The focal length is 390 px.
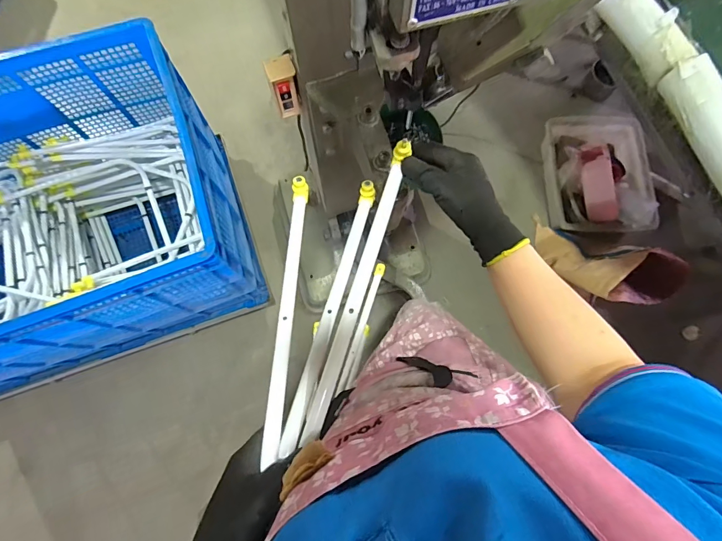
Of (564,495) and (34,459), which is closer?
(564,495)

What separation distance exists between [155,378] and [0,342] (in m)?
0.541

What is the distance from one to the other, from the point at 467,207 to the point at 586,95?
170.4 cm

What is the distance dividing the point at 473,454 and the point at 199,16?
2021 mm

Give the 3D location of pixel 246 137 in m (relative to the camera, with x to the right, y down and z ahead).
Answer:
(-0.481, -0.560, 1.641)

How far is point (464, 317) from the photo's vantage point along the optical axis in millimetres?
1500

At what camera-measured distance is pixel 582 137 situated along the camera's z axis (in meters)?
1.590

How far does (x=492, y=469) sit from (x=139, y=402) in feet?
4.808

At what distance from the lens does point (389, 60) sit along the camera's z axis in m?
0.262

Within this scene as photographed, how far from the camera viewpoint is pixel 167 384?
1.354m

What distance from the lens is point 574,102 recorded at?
1737 mm

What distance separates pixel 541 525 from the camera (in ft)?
0.597

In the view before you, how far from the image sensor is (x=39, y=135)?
3.840 feet

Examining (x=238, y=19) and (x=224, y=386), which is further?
(x=238, y=19)

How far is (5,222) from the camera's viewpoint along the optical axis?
1.102 meters

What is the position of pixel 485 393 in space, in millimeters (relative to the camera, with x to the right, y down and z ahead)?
(84, 83, 263)

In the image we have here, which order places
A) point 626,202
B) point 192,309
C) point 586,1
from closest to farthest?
point 586,1 → point 192,309 → point 626,202

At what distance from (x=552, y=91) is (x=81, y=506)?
7.923 feet

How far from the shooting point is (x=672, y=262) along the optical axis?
4.104 ft

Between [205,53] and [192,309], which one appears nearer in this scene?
[192,309]

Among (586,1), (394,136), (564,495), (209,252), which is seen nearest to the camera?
(564,495)

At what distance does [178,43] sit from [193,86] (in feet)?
0.630

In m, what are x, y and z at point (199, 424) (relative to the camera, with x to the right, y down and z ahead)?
(-0.559, 0.531, 1.346)
